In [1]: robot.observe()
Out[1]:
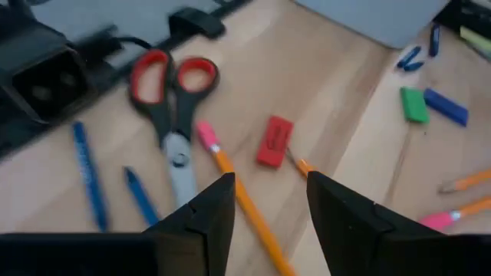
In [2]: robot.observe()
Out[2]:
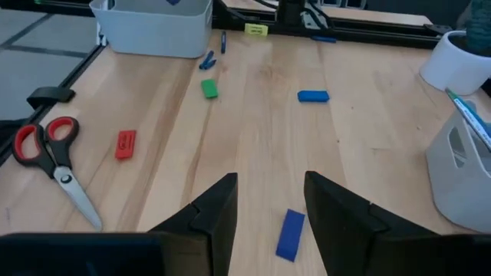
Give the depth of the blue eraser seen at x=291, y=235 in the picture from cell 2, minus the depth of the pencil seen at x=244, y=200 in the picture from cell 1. 0.090 meters.
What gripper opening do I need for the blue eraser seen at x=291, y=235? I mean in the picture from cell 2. 0.020 meters.
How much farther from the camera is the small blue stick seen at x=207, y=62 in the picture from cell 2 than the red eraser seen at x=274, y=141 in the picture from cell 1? 0.257 meters.
